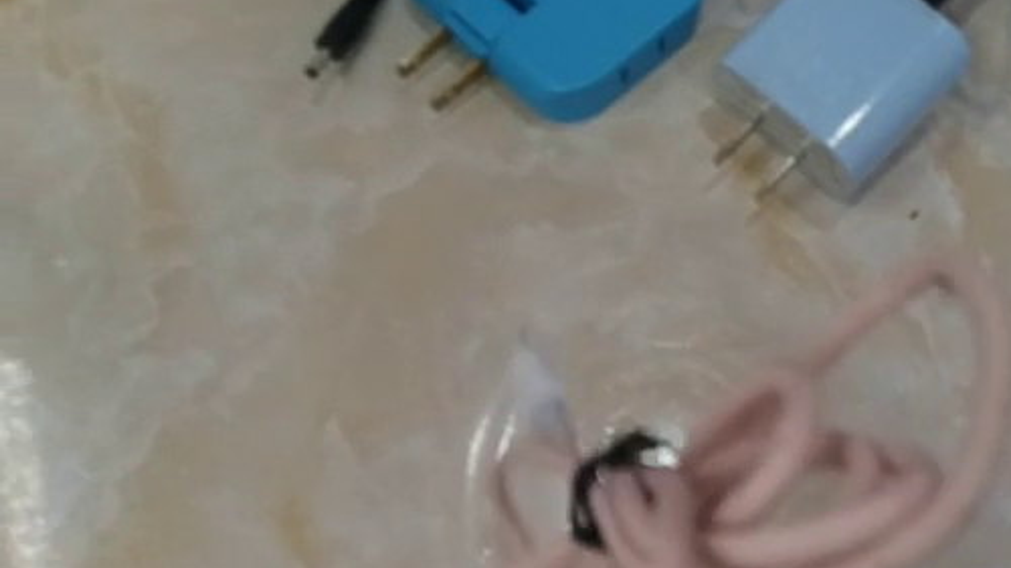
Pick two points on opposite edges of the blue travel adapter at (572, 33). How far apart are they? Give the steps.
Real span ≈ 5.8 cm
Edge pixels: (449, 33), (692, 33)
Span in the image = 692 − 449 = 243 px
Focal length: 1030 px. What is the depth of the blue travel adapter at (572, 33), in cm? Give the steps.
Depth = focal length × real span ÷ span in the image = 1030 × 5.8 ÷ 243 = 24.6 cm
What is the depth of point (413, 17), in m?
0.246
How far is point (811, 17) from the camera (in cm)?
21.9
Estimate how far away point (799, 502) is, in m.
0.223
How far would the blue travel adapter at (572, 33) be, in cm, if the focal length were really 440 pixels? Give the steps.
Depth = focal length × real span ÷ span in the image = 440 × 5.8 ÷ 243 = 10.5 cm
